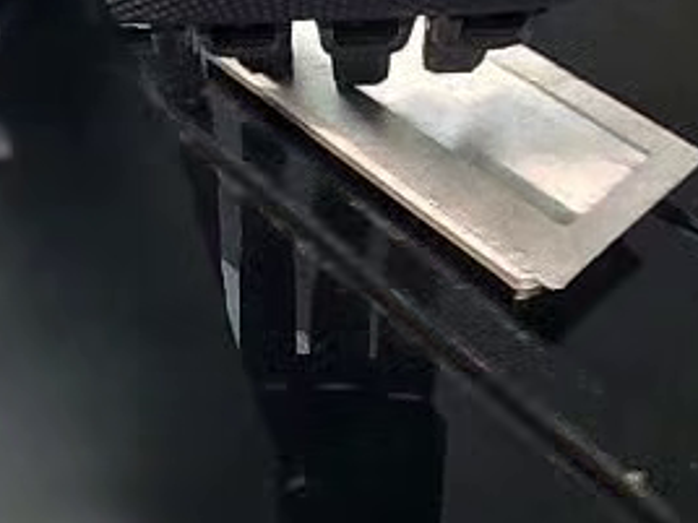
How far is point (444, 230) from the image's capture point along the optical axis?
178mm

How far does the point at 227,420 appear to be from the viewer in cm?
6.8

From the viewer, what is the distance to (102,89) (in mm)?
56

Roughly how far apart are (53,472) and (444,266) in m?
0.122

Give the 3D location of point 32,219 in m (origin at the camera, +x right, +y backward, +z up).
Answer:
(-0.022, -0.053, 0.003)

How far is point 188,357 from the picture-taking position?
0.211ft

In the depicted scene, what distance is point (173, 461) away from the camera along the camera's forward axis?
63 mm

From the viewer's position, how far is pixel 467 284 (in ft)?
0.559

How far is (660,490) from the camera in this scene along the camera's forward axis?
146 mm

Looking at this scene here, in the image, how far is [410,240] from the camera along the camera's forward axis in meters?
0.172

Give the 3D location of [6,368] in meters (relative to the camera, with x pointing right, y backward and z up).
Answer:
(-0.024, -0.054, -0.007)

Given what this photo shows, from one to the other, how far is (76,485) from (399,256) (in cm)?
11.4

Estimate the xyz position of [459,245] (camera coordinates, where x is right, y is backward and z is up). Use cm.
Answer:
(2.4, -17.7, 0.3)

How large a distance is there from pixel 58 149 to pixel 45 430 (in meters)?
0.020

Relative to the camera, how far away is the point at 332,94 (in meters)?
0.198
